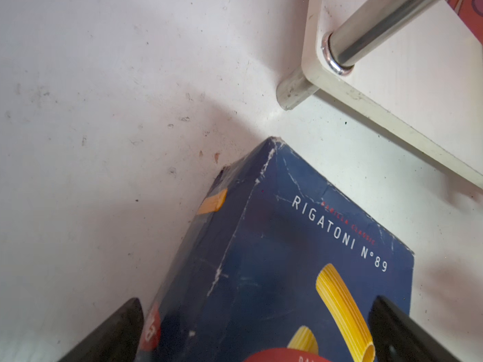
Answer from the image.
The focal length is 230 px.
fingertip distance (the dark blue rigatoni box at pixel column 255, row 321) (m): 0.010
